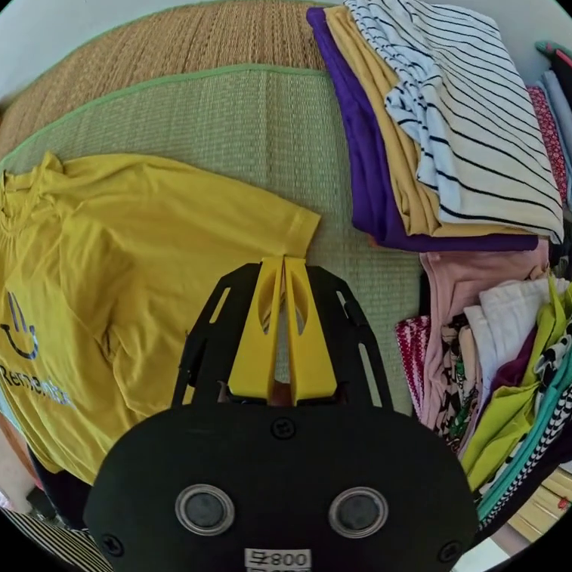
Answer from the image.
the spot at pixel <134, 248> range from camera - 202mm
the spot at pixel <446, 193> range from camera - 116mm
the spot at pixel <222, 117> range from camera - 197mm
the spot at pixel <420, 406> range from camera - 238mm
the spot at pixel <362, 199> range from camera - 171mm
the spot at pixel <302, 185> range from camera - 216mm
